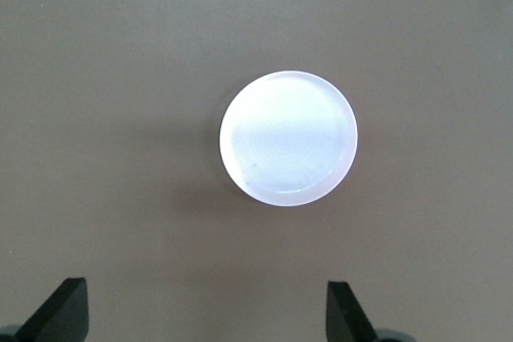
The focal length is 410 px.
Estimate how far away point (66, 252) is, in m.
0.59
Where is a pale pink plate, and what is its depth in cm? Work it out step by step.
Position in the image: (290, 137)
Endpoints: (219, 138), (357, 138)
Size in the image = 357 - 219 = 138 px
True size: about 18.8 cm
Depth = focal length * true size / size in the image = 410 * 18.8 / 138 = 55.9 cm
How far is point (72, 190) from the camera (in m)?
0.57
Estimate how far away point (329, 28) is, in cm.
53.8
